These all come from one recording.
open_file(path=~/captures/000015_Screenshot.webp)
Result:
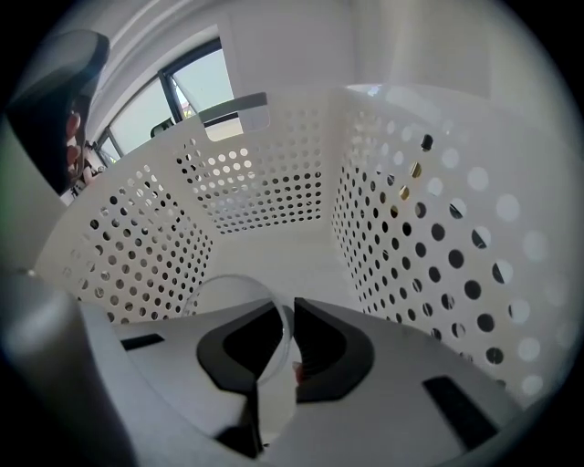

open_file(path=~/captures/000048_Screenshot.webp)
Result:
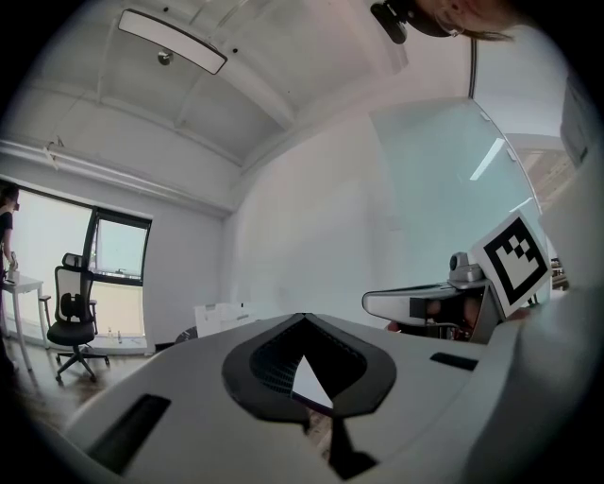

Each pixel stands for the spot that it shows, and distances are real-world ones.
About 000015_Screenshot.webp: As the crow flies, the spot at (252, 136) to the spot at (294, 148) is 0.055 meters.
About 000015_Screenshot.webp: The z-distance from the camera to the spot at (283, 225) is 0.256 meters.
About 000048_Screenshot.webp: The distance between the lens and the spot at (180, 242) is 1.624 meters.
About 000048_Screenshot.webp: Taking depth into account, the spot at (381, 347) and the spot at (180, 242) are 2.327 meters apart.
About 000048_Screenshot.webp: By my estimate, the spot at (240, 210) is 1.846 meters from the camera.
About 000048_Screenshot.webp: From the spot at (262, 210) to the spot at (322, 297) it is 1.095 meters.
